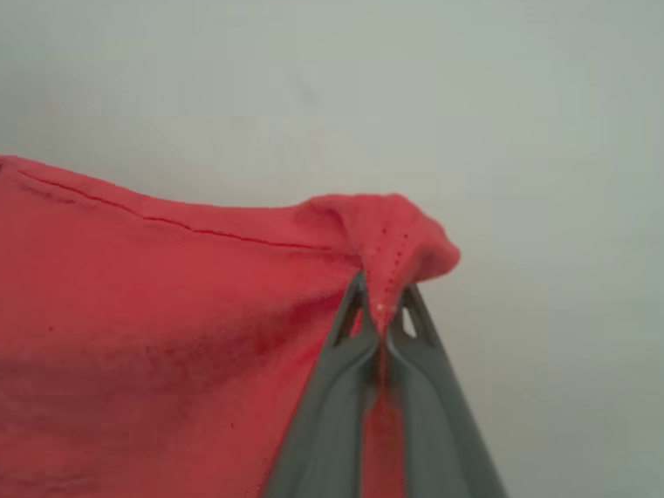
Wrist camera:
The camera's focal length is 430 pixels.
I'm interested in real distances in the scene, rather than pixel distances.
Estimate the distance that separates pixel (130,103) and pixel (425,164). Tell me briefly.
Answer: About 0.192 m, straight-line.
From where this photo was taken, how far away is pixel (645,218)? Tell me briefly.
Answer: Roughly 0.191 m.
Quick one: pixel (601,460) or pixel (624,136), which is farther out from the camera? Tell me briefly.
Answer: I'd go with pixel (601,460).
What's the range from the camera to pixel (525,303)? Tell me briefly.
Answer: Maybe 0.231 m.
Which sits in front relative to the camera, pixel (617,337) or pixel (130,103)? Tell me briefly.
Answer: Pixel (617,337) is closer to the camera.
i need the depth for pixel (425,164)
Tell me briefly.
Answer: 0.225 m.
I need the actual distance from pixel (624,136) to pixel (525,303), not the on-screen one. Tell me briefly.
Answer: ~0.100 m
